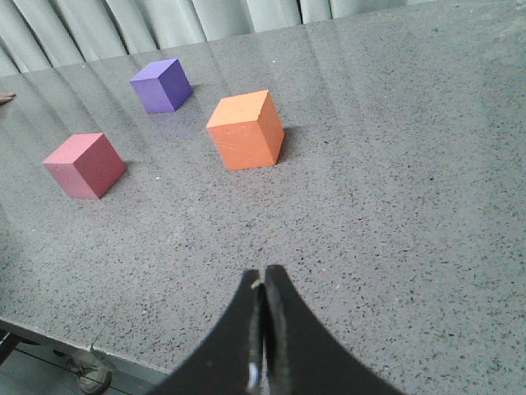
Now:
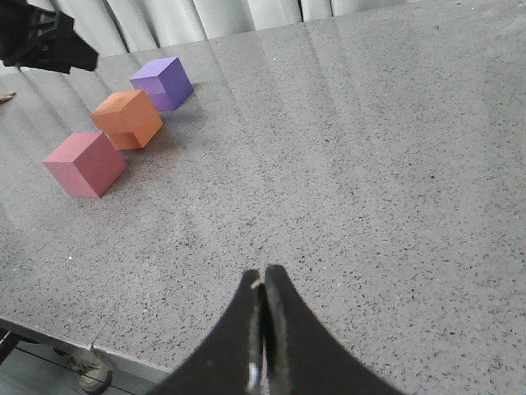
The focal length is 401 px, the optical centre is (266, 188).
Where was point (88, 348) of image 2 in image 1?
[87, 349]
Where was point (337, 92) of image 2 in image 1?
[336, 94]
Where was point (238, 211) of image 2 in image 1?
[238, 212]
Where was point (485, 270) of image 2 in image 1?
[483, 272]
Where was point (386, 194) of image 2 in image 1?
[385, 196]
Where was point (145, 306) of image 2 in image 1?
[144, 307]
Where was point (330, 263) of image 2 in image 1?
[329, 265]
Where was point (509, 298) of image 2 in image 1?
[508, 300]
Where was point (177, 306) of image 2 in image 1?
[176, 307]
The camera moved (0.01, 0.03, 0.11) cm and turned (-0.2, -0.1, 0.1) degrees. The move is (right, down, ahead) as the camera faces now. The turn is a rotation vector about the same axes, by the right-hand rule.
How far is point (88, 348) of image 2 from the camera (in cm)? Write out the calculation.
In image 1: (87, 349)
Lens distortion: small
Without the rotation = (87, 349) rotated by (0.2, 0.1, -0.1) degrees = (88, 348)
Shift in x = 88 - 88 = 0 px, too small to triangulate
Depth by eye ≈ 33.3 cm
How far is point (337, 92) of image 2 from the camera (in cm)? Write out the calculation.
In image 1: (336, 94)
Lens distortion: small
Without the rotation = (336, 94) rotated by (0.2, 0.1, -0.1) degrees = (337, 92)
Shift in x = 337 - 337 = 0 px, too small to triangulate
Depth by eye ≈ 50.2 cm
